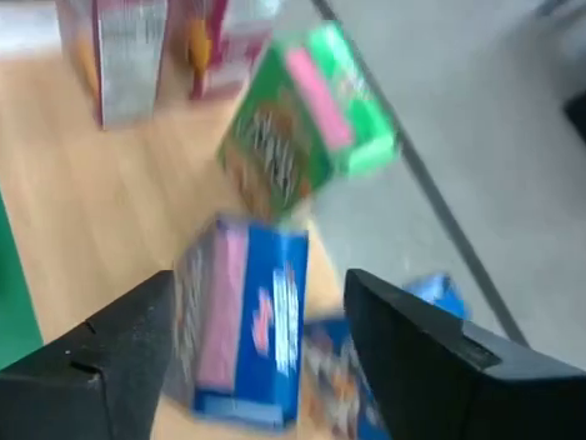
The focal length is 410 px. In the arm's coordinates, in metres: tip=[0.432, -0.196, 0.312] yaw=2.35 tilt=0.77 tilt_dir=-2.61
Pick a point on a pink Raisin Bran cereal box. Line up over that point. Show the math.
Pink Raisin Bran cereal box: pixel (231, 379)
Spot straight below the gripper: (235, 317)
Offset right in the picture: about -0.001 m
Offset up in the picture: about -0.021 m
Picture right, in the arm's axes = (cos(yaw), sin(yaw)) = (cos(2.35), sin(2.35)) = (-0.703, 0.711)
Picture up, in the arm's axes = (-sin(yaw), cos(yaw)) = (-0.711, -0.703)
Move = offset right * picture right + offset up * picture up = -0.001 * (-0.703, 0.711) + (-0.021) * (-0.711, -0.703) = (0.016, 0.014) m
Target = tip + move = (0.432, -0.196) + (0.016, 0.014) = (0.448, -0.182) m
Distance to move = sqrt(0.016^2 + 0.014^2) = 0.021 m
Lined up already (within 0.02 m)? 0.021 >= 0.02, so no
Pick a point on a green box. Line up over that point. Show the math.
Green box: pixel (310, 135)
Spot straight below the gripper: (235, 317)
Offset right in the picture: about 0.038 m
Offset up in the picture: about 0.087 m
Picture right, in the arm's axes = (cos(yaw), sin(yaw)) = (cos(2.35), sin(2.35)) = (-0.703, 0.711)
Picture up, in the arm's axes = (-sin(yaw), cos(yaw)) = (-0.711, -0.703)
Move = offset right * picture right + offset up * picture up = 0.038 * (-0.703, 0.711) + 0.087 * (-0.711, -0.703) = (-0.089, -0.034) m
Target = tip + move = (0.432, -0.196) + (-0.089, -0.034) = (0.343, -0.230) m
Distance to move = sqrt((-0.089)^2 + (-0.034)^2) = 0.095 m
Lined up already (within 0.02 m)? 0.095 >= 0.02, so no
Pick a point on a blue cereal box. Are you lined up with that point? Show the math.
Blue cereal box: pixel (342, 408)
Spot straight below the gripper: (235, 317)
Offset right in the picture: about 0.078 m
Offset up in the picture: about -0.033 m
Picture right, in the arm's axes = (cos(yaw), sin(yaw)) = (cos(2.35), sin(2.35)) = (-0.703, 0.711)
Picture up, in the arm's axes = (-sin(yaw), cos(yaw)) = (-0.711, -0.703)
Move = offset right * picture right + offset up * picture up = 0.078 * (-0.703, 0.711) + (-0.033) * (-0.711, -0.703) = (-0.031, 0.079) m
Target = tip + move = (0.432, -0.196) + (-0.031, 0.079) = (0.401, -0.117) m
Distance to move = sqrt((-0.031)^2 + 0.079^2) = 0.085 m
Lined up (within 0.02 m)? 0.085 >= 0.02, so no
